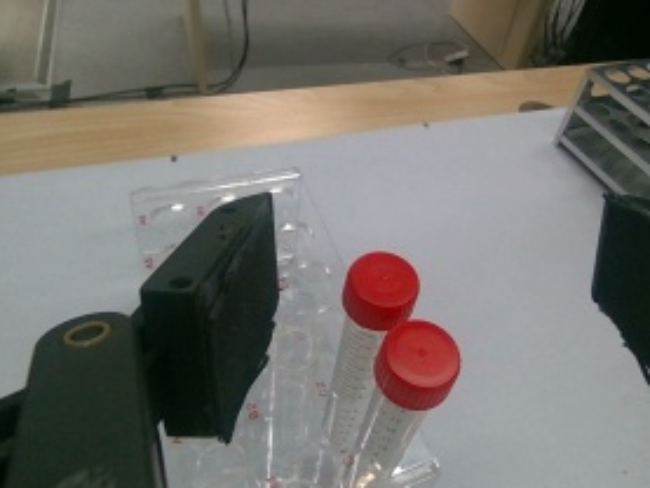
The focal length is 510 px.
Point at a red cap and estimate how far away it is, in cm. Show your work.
Position in the image: (416, 364)
Opposite edges: (397, 404), (436, 327)
Span in the image = √((436 - 397)² + (404 - 327)²) = 86 px
Real span ≈ 2.2 cm
Depth = focal length × real span / span in the image = 510 × 2.2 / 86 = 13.0 cm
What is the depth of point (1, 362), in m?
0.235
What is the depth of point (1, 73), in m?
1.501
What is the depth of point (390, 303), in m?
0.138
